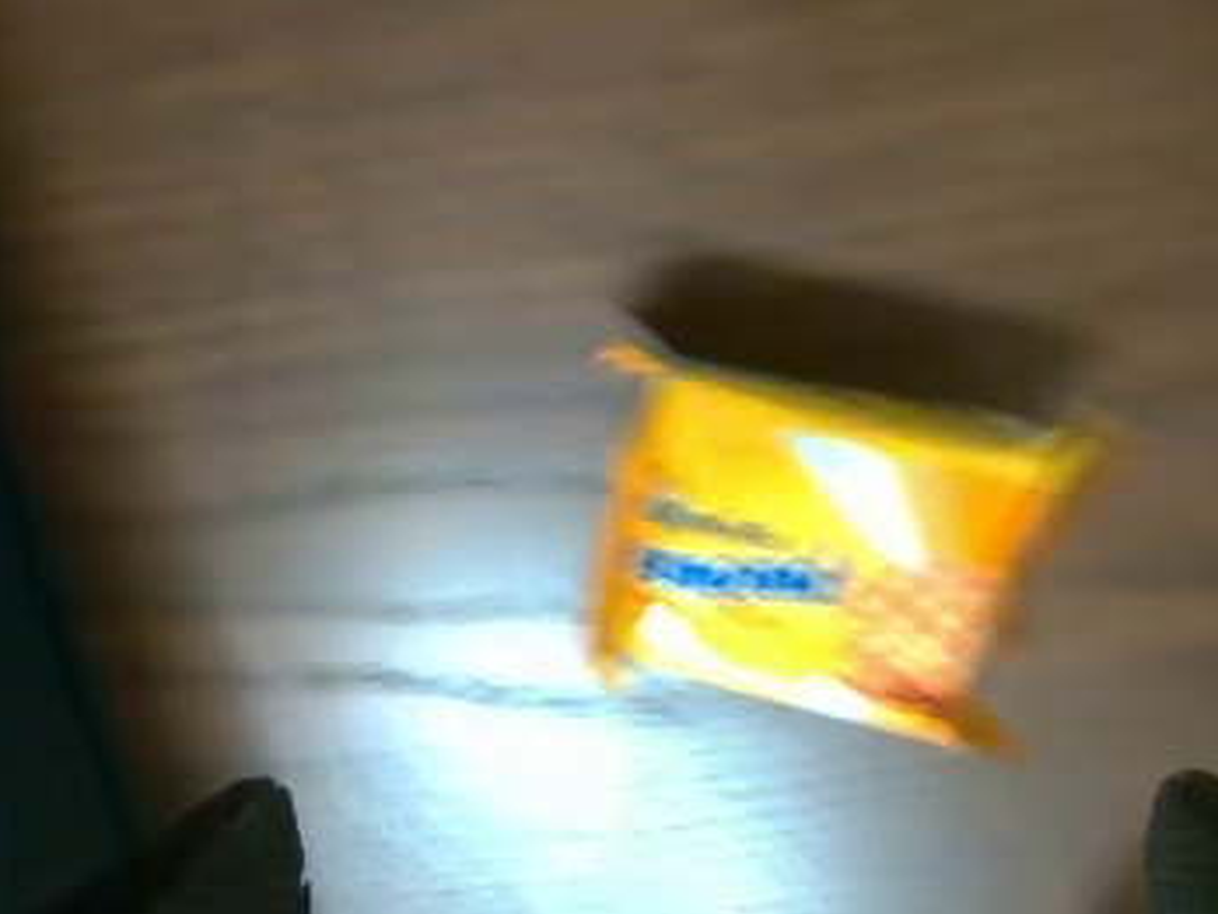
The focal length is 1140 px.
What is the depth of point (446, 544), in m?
0.205
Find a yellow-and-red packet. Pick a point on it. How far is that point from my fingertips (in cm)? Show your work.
Where the fingertips would meet: at (705, 864), depth ≈ 9.5 cm
Yellow-and-red packet: at (831, 516), depth ≈ 16.9 cm
Forward = object depth − fingertip depth = 16.9 − 9.5 = 7.4 cm
Right of the fingertips ≈ 1.9 cm
Down from the fingertips ≈ -2.4 cm
Distance = √(forward² + right² + down²) = √(7.4² + 1.9² + (-2.4)²) = 8.0 cm
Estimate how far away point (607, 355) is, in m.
0.191
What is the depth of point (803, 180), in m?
0.180
